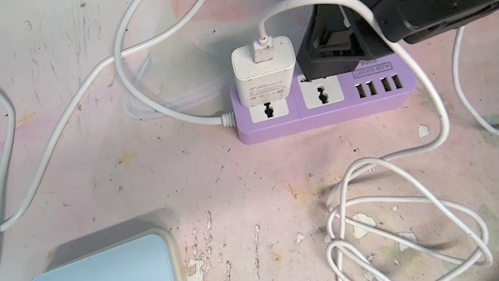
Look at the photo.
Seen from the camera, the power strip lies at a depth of 11 in.
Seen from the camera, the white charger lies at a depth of 9 in.
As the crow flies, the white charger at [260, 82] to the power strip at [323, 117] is 3 in.
